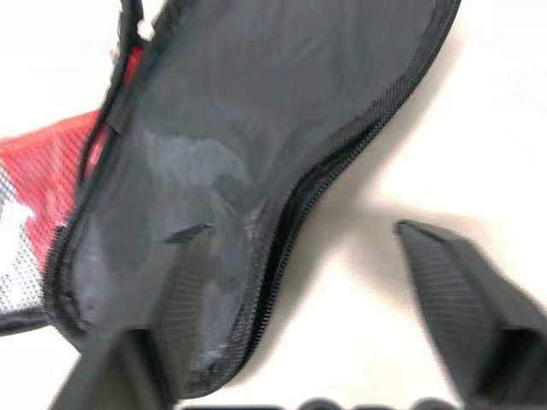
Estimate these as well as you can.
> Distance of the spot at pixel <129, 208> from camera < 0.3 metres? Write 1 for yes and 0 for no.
1
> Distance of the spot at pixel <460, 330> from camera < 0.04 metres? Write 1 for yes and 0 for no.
0
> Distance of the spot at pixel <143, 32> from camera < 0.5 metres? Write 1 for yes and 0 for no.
1
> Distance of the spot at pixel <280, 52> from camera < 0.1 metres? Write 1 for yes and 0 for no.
0
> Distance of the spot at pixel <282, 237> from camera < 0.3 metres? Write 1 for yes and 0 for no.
1
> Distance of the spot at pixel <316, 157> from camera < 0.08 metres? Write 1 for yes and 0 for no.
0
